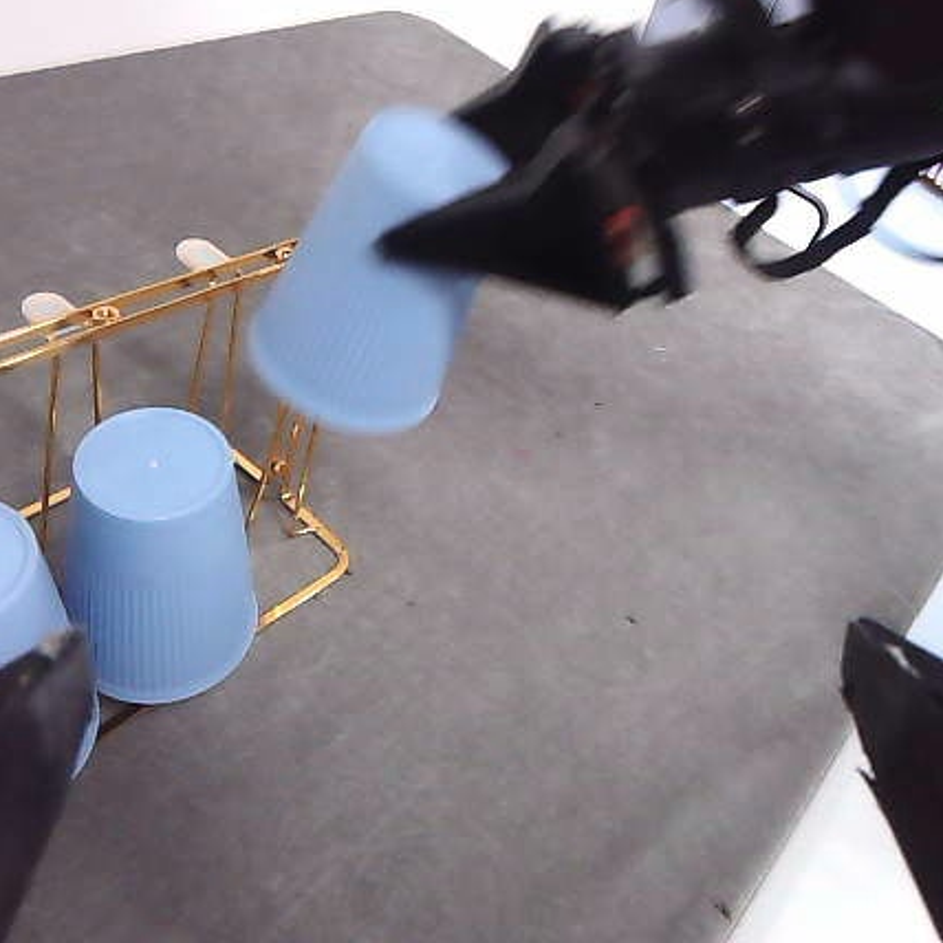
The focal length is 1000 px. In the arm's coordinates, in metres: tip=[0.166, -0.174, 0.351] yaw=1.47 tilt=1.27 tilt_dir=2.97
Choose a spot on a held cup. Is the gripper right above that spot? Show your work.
Held cup: at (366, 283)
Where the gripper would land: below the image
Gap right in the image ≈ -0.018 m
Gap up in the image ≈ 0.218 m
Image right, in the arm's axes = (cos(yaw), sin(yaw)) = (cos(1.47), sin(1.47)) = (0.101, 0.995)
Image up, in the arm's axes = (-sin(yaw), cos(yaw)) = (-0.995, 0.101)
Move = gap right × image right + gap up × image up = -0.018 × (0.101, 0.995) + 0.218 × (-0.995, 0.101) = (-0.219, 0.004) m
Goal = tip + move = (0.166, -0.174) + (-0.219, 0.004) = (-0.053, -0.170) m
Distance to move = √((-0.219)² + 0.004²) = 0.219 m
Lined up (within 0.02 m)? 0.219 ≥ 0.02, so no
